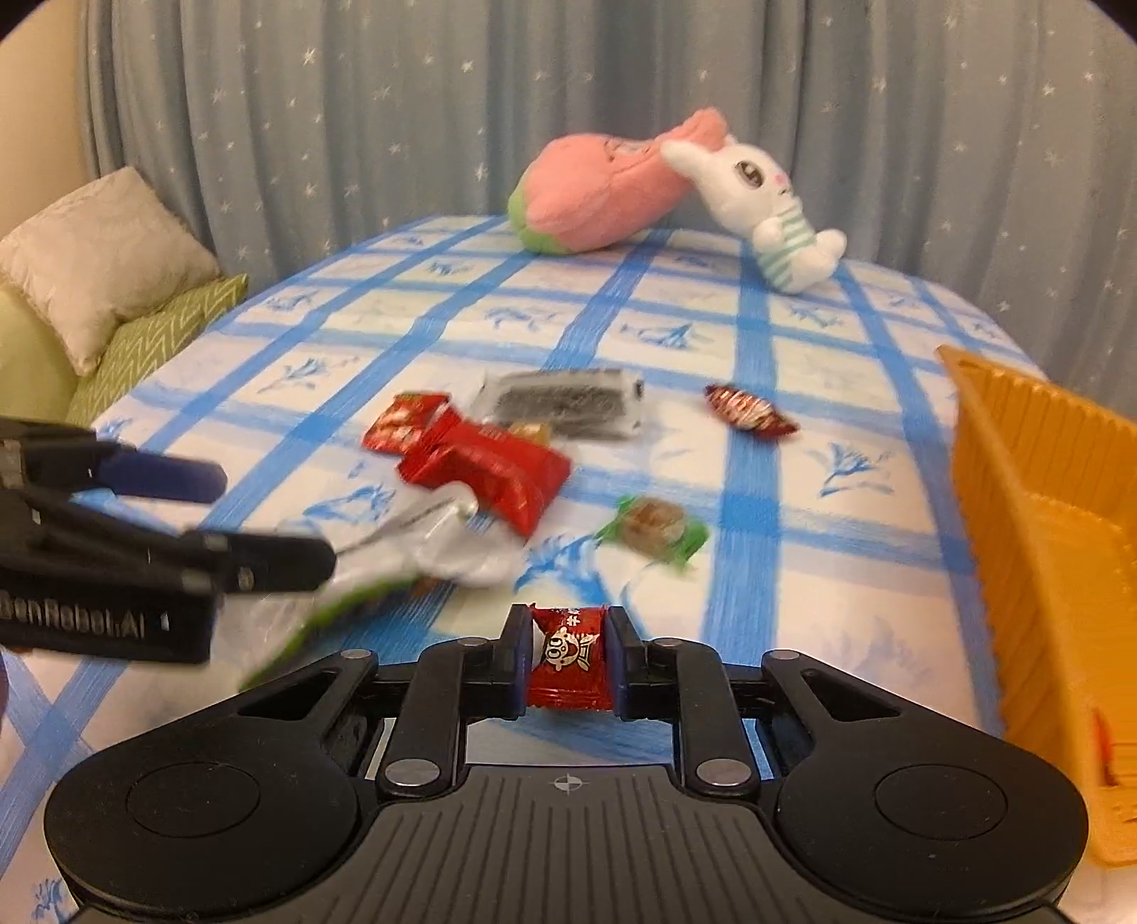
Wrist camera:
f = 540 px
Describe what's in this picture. A black gripper holds a small red wrapped packet over a blue-and-white checked cloth scattered with other wrapped items, with a second gripper at left, an orange bin at right and plush toys at the back.
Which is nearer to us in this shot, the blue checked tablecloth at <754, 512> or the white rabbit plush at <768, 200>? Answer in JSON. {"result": "blue checked tablecloth"}
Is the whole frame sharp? No, parts are blurred, like the left gripper
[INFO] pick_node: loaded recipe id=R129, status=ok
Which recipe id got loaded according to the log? R129
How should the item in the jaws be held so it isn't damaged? Gently, with light grip force
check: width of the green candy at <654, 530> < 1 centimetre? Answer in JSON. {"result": false}
